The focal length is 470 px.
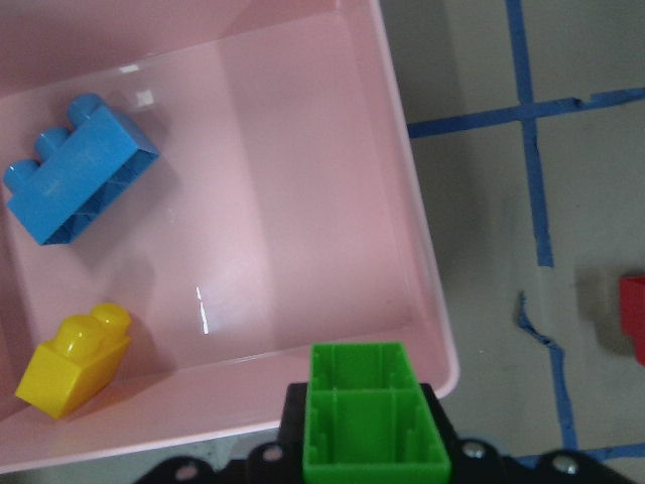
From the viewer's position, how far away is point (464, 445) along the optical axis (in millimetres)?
115

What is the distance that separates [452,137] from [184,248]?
201 millimetres

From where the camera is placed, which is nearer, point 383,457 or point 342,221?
point 383,457

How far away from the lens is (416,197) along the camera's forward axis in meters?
0.22

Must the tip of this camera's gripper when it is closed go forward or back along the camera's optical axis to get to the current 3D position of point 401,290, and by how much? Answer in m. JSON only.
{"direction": "forward", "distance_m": 0.163}

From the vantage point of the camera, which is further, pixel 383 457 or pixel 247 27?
pixel 247 27

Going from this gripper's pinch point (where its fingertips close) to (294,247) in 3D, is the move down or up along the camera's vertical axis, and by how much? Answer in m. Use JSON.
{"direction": "up", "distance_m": 0.054}

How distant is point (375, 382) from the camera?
0.17 metres

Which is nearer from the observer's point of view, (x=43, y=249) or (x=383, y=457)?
(x=383, y=457)

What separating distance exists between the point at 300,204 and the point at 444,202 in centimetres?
9.9

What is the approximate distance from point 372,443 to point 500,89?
0.26 metres

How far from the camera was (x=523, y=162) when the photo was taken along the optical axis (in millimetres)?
314

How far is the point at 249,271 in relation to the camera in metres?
0.33

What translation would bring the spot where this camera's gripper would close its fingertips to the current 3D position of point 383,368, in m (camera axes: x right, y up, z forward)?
(0.009, 0.013, 0.007)

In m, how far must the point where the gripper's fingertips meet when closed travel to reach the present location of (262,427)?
0.09

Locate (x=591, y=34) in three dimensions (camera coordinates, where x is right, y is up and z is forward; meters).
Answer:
(0.174, 0.135, 0.305)

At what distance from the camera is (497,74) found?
1.021 ft

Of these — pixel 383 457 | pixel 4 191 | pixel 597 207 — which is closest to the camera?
pixel 383 457

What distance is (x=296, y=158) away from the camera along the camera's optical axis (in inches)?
12.73

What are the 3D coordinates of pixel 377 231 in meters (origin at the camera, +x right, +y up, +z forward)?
(0.036, 0.007, 0.322)

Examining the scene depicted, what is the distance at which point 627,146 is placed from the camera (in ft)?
1.01

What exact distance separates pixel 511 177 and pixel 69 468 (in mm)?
391

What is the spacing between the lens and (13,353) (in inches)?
13.74

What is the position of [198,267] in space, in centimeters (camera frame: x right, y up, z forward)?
(-9.1, -1.8, 33.6)

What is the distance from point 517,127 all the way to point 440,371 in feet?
0.57

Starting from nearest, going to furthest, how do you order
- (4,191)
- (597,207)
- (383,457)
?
(383,457)
(597,207)
(4,191)

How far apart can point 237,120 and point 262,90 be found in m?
0.03
